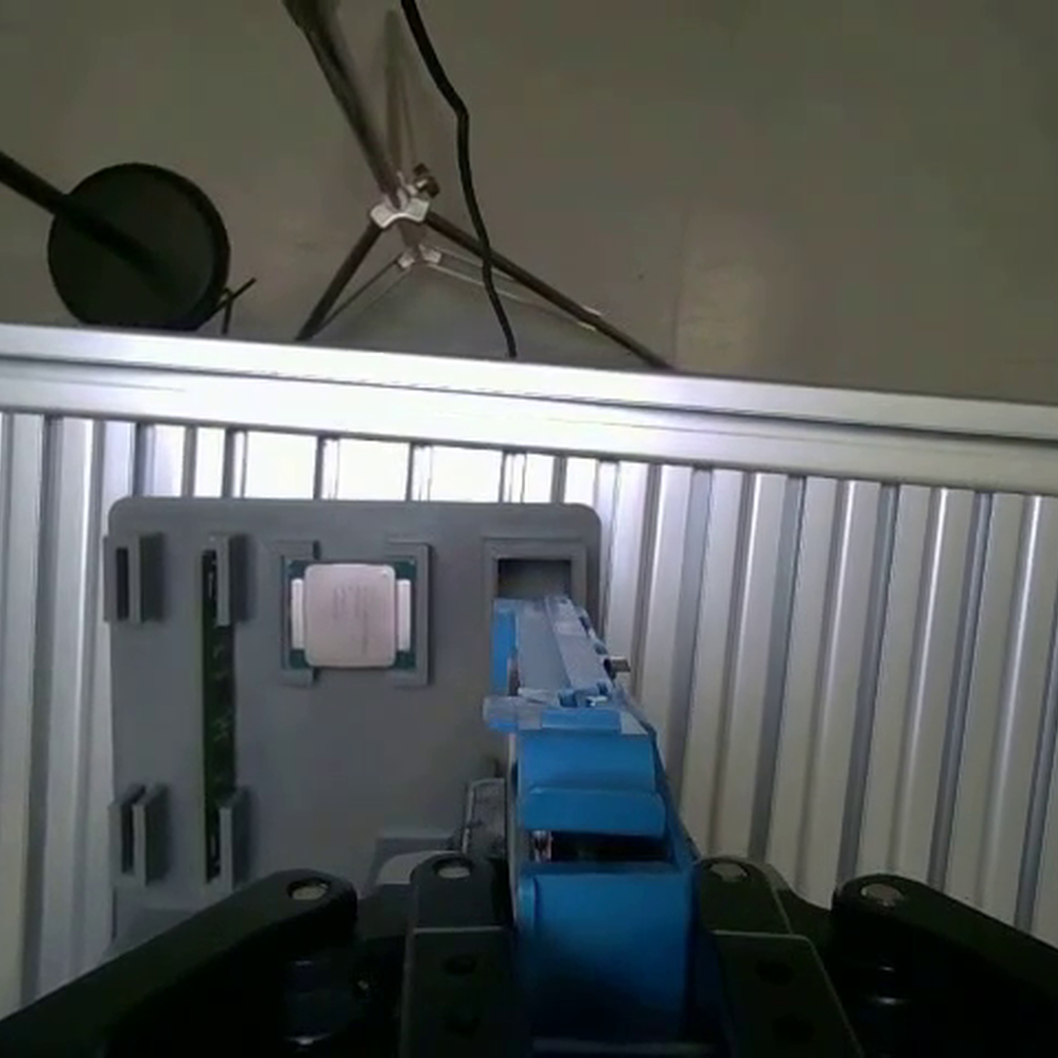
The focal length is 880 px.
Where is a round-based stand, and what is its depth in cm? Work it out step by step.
Location: (164, 292)
Edges: (50, 240), (230, 252)
Apparent size = sqrt((230 - 50)**2 + (252 - 240)**2) = 180 px
Real size ~ 22.9 cm
Distance from the camera = focal length * real size / apparent size = 880 * 22.9 / 180 = 112.0 cm
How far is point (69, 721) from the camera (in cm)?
37.1
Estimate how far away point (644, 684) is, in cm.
37.4
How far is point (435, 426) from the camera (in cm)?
37.2
